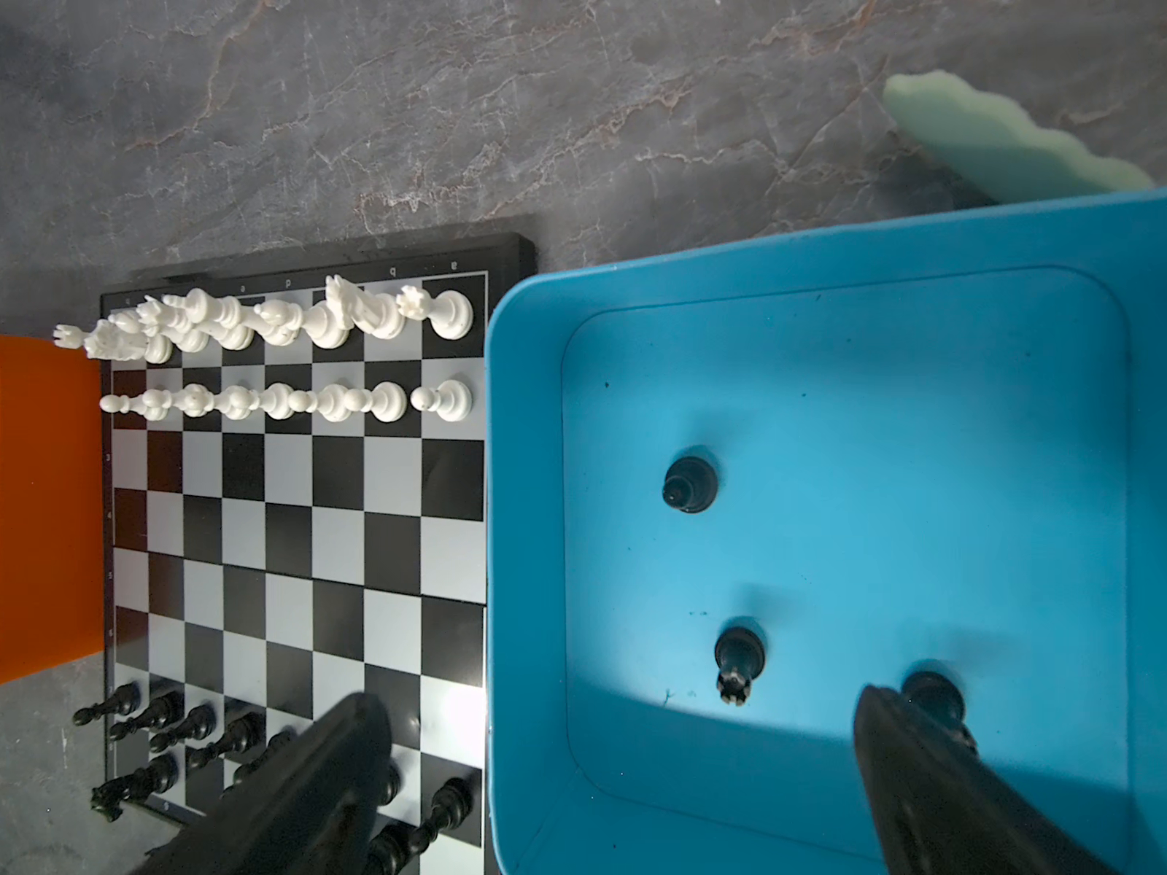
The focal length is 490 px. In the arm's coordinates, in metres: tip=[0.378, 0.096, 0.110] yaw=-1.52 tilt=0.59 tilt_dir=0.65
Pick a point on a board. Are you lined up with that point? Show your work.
Board: at (296, 551)
Going straight down, the gripper lands at: (704, 580)
Error right in the picture ≈ -0.191 m
Error up in the picture ≈ 0.000 m
Picture right, in the arm's axes = (cos(yaw), sin(yaw)) = (cos(-1.52), sin(-1.52)) = (0.051, -0.999)
Picture up, in the arm's axes = (-sin(yaw), cos(yaw)) = (0.999, 0.051)
Move = error right * picture right + error up * picture up = -0.191 * (0.051, -0.999) + 0.000 * (0.999, 0.051) = (-0.010, 0.191) m
New position = tip + move = (0.378, 0.096) + (-0.010, 0.191) = (0.368, 0.287) m
Length of the move = sqrt((-0.010)^2 + 0.191^2) = 0.191 m
Lined up (within 0.02 m)? 0.191 >= 0.02, so no
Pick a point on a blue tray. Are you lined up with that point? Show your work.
Blue tray: at (992, 405)
Going straight down, the gripper lands at: (704, 580)
Error right in the picture ≈ 0.090 m
Error up in the picture ≈ 0.060 m
Picture right, in the arm's axes = (cos(yaw), sin(yaw)) = (cos(-1.52), sin(-1.52)) = (0.051, -0.999)
Picture up, in the arm's axes = (-sin(yaw), cos(yaw)) = (0.999, 0.051)
Move = error right * picture right + error up * picture up = 0.090 * (0.051, -0.999) + 0.060 * (0.999, 0.051) = (0.065, -0.087) m
New position = tip + move = (0.378, 0.096) + (0.065, -0.087) = (0.443, 0.009) m
Length of the move = sqrt(0.065^2 + (-0.087)^2) = 0.109 m
Lined up (within 0.02 m)? 0.109 >= 0.02, so no
